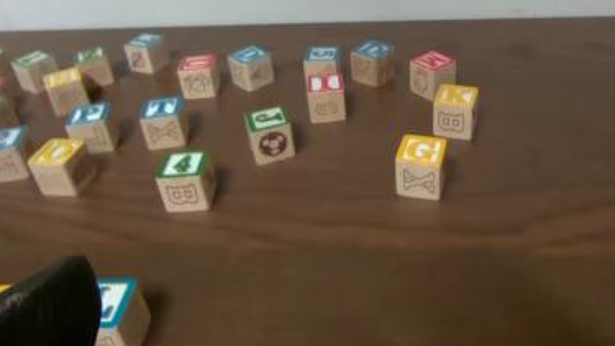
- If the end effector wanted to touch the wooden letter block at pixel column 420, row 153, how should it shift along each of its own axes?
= Right by 1.6 in, down by 4.1 in, forward by 9.1 in.
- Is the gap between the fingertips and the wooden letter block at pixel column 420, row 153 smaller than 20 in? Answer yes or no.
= Yes.
